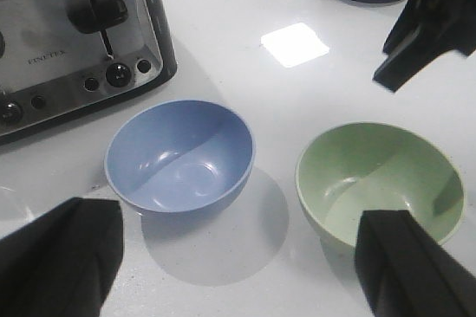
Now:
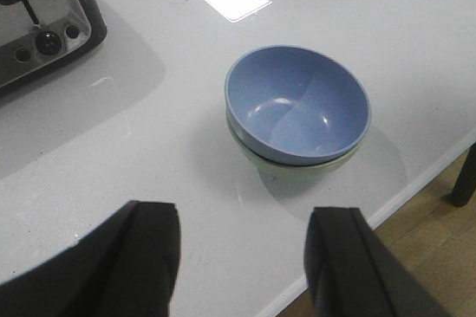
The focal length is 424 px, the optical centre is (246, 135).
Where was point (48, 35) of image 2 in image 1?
[119, 67]
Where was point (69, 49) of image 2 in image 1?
[138, 83]
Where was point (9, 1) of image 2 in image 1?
[88, 30]
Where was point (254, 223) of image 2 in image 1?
[313, 305]
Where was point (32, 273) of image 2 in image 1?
on the gripper
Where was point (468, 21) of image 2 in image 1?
out of view
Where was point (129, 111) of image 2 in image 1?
[188, 154]
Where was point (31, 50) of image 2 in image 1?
[101, 80]
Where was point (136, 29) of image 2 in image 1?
[206, 68]
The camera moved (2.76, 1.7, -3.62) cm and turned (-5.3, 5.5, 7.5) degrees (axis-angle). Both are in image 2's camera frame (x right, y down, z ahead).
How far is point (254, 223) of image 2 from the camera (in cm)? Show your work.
Match in image 1: (313, 305)
Lens distortion: small
Corrected for the turn = (313, 305) rotated by (5.3, -5.5, -7.5) degrees = (289, 252)
Disparity in x = 289 - 254 = 35 px
Pixels from centre = 289 - 246 = 43 px
Depth = (focal length * move right - pixels from centre * move ahead) / disparity = (424 * 2.76 - 43 * (-3.62)) / 35 = (1170.24 - (-155.66)) / 35 = 1325.9 / 35 = 37.9 cm
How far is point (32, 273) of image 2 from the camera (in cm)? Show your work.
Match in image 1: it moves with the camera, so can't triangulate
Estimated depth: about 7.9 cm
